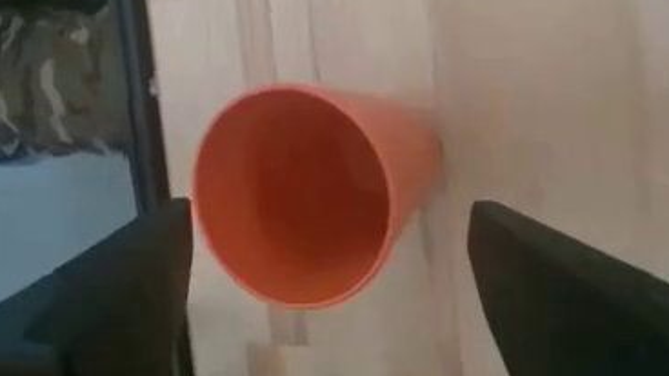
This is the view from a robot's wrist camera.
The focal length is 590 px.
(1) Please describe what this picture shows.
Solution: An orange cup is positioned between two dark gripper fingers above a pale, wood-like surface, with a dark-edged area containing a patterned brownish item at the left.
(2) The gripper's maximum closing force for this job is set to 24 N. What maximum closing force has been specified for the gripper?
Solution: 24 N
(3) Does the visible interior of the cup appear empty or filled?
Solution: The visible interior of the cup appears empty.
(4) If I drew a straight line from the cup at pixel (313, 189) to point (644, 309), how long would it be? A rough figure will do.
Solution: Approx. 0.24 metres.
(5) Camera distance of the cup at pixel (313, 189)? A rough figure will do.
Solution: Approx. 0.31 metres.
